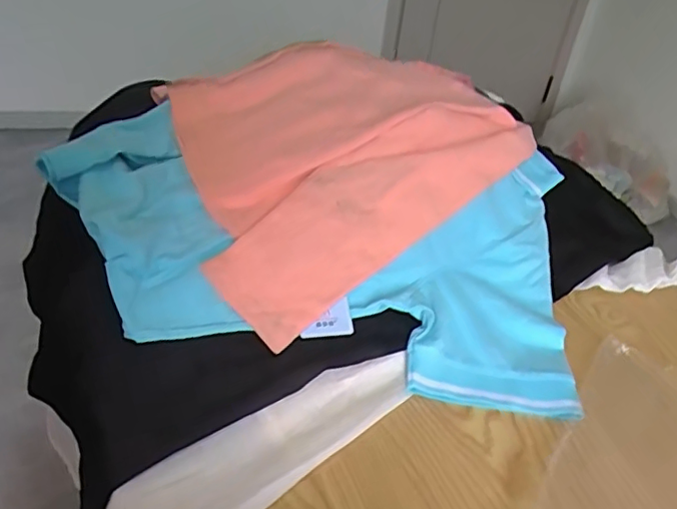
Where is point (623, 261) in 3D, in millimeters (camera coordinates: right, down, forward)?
(315, 7, 635)

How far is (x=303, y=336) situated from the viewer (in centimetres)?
48.4

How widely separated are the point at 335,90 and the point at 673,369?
0.461m

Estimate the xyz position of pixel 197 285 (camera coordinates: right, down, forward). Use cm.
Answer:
(-12.0, 2.6, 49.1)

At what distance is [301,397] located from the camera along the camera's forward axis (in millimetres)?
446

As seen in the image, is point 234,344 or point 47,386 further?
point 47,386

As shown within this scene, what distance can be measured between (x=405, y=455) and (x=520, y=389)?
4.80 inches

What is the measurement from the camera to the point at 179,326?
468 mm

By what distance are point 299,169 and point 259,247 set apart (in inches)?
4.24

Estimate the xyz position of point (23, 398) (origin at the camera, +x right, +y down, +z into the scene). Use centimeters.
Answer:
(-72.7, 33.2, 132.4)

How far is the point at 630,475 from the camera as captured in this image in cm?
42.7

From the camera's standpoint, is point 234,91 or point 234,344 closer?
point 234,344

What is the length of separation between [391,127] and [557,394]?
0.325 meters

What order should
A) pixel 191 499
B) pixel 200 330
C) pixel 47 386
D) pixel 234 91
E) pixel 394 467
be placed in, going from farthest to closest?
pixel 234 91
pixel 47 386
pixel 200 330
pixel 394 467
pixel 191 499

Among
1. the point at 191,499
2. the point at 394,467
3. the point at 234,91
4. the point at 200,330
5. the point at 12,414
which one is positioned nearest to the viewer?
the point at 191,499

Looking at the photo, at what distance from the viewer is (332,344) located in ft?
1.589

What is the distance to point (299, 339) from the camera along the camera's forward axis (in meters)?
0.484

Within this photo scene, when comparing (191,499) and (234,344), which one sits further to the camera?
(234,344)

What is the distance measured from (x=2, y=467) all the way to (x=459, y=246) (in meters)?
1.122

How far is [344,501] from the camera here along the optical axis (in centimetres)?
39.5

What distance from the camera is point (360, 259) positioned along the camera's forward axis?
1.769 feet

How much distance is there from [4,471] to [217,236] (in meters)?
0.977

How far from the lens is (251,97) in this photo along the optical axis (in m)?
0.697
